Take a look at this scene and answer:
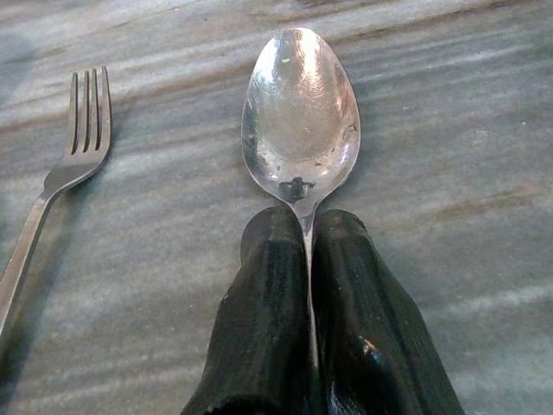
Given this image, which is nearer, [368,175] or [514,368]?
[514,368]

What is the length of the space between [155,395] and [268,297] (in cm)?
5.1

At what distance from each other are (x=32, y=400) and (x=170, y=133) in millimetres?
100

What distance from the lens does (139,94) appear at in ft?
0.558

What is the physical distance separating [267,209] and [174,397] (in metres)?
0.055

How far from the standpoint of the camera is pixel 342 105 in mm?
126

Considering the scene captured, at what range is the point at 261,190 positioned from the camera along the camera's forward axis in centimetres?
12.3

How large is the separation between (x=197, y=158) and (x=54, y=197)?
2.20 inches

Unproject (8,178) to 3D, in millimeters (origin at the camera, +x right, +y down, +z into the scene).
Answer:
(-115, -10, 150)

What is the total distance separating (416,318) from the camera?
6.4 centimetres

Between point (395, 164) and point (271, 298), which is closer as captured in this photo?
point (271, 298)

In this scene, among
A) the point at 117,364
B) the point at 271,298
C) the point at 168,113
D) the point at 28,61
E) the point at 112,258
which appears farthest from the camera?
the point at 28,61

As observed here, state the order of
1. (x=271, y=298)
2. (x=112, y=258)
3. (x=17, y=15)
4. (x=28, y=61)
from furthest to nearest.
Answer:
(x=17, y=15), (x=28, y=61), (x=112, y=258), (x=271, y=298)

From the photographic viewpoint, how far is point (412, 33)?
15.7 cm

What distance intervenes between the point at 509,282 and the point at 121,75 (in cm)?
19.4

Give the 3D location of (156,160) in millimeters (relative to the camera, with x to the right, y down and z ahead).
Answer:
(-47, -16, 138)

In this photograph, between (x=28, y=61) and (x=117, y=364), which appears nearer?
(x=117, y=364)

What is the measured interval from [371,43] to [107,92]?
0.417 feet

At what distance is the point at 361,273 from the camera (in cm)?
6.7

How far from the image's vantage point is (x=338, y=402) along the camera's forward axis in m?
0.063

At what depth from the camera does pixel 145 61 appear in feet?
0.622

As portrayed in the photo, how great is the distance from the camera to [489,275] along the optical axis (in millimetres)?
93

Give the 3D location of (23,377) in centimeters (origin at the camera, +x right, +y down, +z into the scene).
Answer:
(-7.0, 4.9, 9.6)
